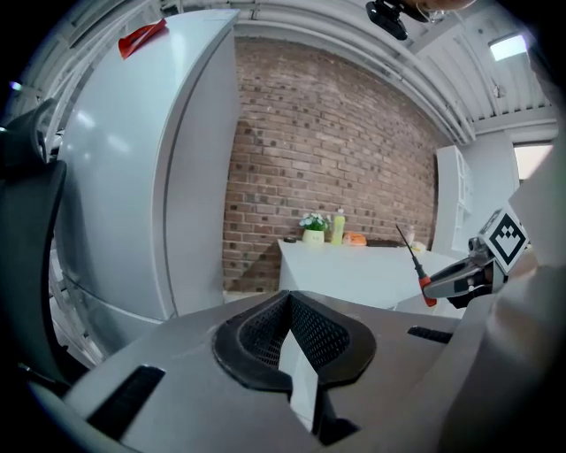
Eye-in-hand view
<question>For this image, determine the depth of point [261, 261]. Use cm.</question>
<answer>about 80.6 centimeters</answer>
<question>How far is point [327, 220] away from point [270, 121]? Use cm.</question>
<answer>about 70.0 centimeters</answer>
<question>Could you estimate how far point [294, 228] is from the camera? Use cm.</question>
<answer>about 81.5 centimeters</answer>
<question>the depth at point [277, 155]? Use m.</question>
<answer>about 0.738 meters</answer>
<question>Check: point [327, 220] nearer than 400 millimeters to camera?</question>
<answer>no</answer>
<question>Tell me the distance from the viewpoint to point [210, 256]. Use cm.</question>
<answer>about 49.4 centimeters</answer>
